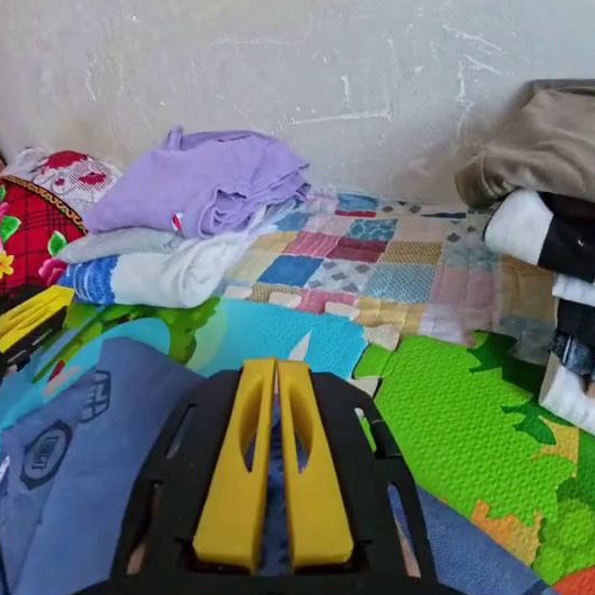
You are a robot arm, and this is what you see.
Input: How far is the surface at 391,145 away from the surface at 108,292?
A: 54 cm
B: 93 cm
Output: A
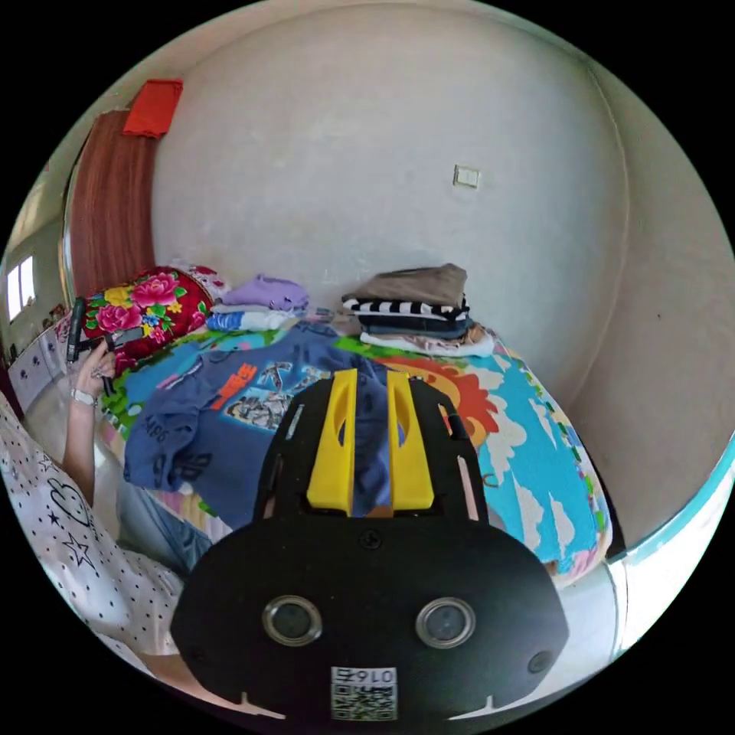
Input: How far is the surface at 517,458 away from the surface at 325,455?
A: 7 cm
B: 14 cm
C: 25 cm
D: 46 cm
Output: D
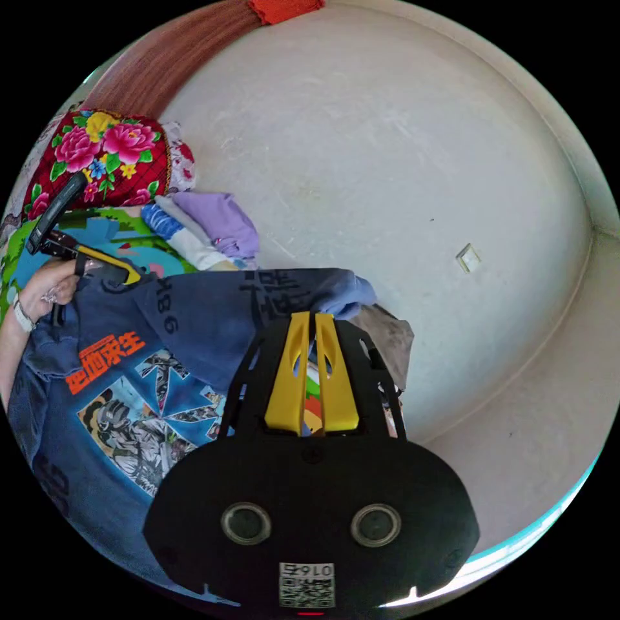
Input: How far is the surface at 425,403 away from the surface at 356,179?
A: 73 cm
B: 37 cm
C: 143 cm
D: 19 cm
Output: C
